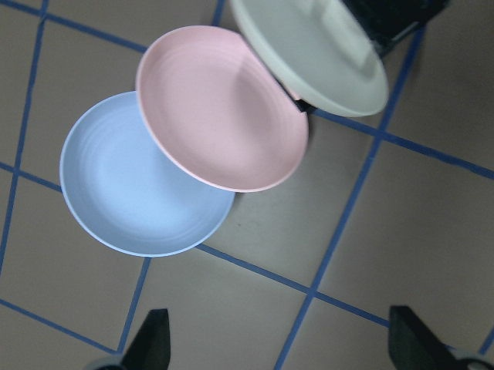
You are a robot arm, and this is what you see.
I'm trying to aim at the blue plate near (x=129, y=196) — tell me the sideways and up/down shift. Left by 17.3 cm; up by 0.8 cm
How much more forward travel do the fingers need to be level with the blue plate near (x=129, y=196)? Roughly 31.5 cm
